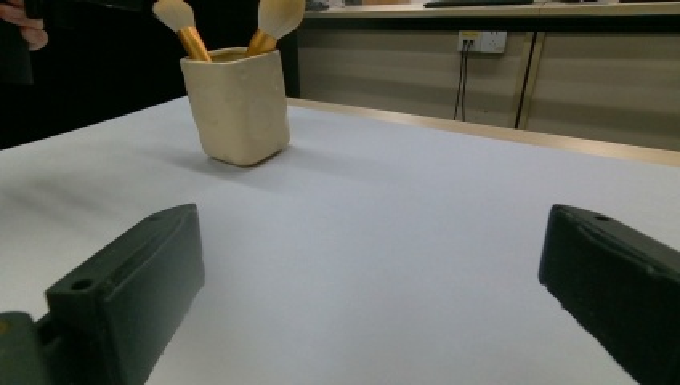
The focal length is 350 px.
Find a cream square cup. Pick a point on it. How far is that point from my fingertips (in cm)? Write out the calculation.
Where the fingertips would meet: at (367, 212), depth ≈ 11.2 cm
Cream square cup: at (234, 84), depth ≈ 32.4 cm
Forward = object depth - fingertip depth = 32.4 - 11.2 = 21.2 cm
Right of the fingertips ≈ -10.6 cm
Down from the fingertips ≈ -10.7 cm
Straight-line distance = sqrt(forward^2 + right^2 + down^2) = sqrt(21.2^2 + (-10.6)^2 + (-10.7)^2) = 26.0 cm
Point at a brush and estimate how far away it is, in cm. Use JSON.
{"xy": [174, 20], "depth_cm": 33.6}
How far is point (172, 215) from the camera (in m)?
0.08
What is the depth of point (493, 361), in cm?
16.9
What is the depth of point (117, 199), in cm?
32.7
